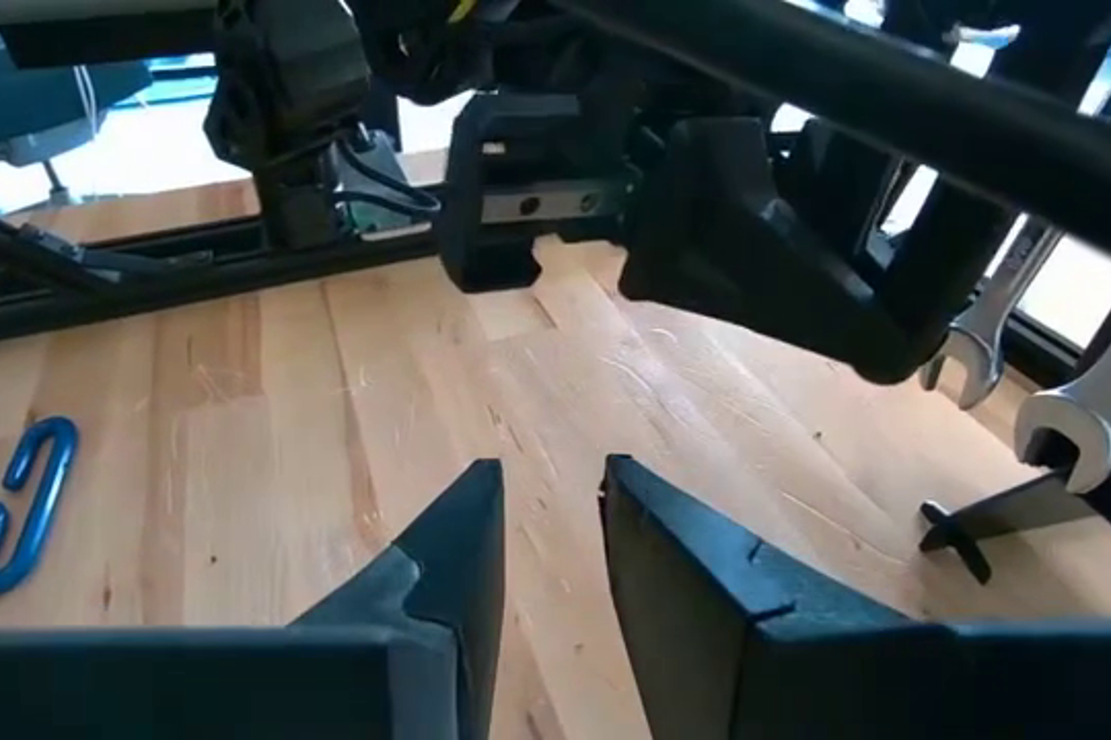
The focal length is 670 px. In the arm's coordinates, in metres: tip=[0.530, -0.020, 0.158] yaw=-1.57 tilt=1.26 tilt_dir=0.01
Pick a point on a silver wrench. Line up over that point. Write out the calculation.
Silver wrench: at (972, 342)
Going straight down, the gripper lands: below the picture
Gap right in the picture ≈ 0.145 m
Gap up in the picture ≈ 0.103 m
Picture right, in the arm's axes = (cos(yaw), sin(yaw)) = (cos(-1.57), sin(-1.57)) = (0.001, -1.000)
Picture up, in the arm's axes = (-sin(yaw), cos(yaw)) = (1.000, 0.001)
Move = gap right * picture right + gap up * picture up = 0.145 * (0.001, -1.000) + 0.103 * (1.000, 0.001) = (0.103, -0.145) m
Goal = tip + move = (0.530, -0.020) + (0.103, -0.145) = (0.633, -0.165) m
Length of the move = sqrt(0.103^2 + (-0.145)^2) = 0.178 m
Lined up before the move (within 0.02 m)? 0.178 >= 0.02, so no
